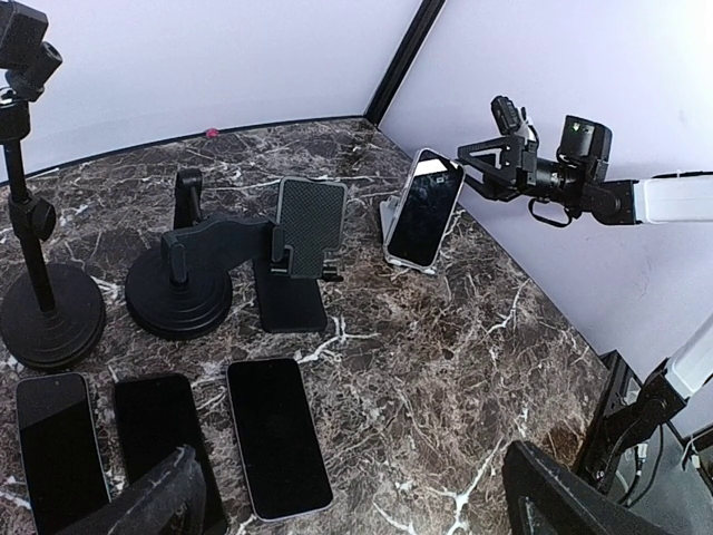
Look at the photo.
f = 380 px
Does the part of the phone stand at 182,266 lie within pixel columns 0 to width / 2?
yes
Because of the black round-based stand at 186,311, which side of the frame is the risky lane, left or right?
left
